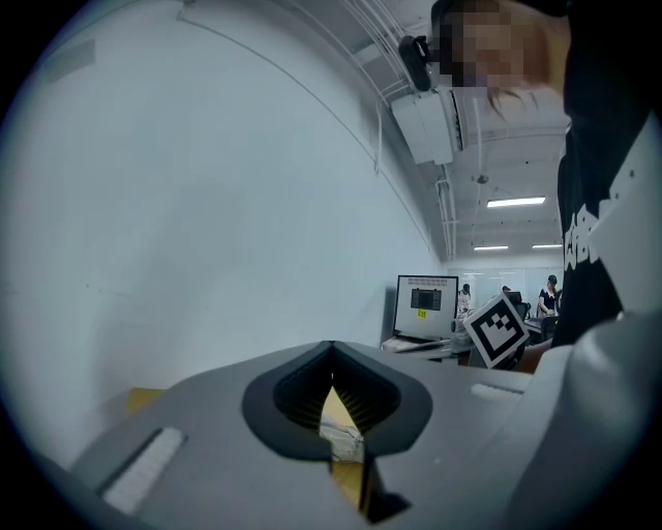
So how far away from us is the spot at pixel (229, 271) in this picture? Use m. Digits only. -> 0.402
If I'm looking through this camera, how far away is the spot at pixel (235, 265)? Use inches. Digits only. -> 16.3
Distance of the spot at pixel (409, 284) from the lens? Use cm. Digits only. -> 104.3
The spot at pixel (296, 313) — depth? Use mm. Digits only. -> 570
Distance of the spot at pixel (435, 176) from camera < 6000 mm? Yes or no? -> yes
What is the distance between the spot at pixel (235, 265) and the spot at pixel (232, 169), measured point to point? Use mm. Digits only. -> 303
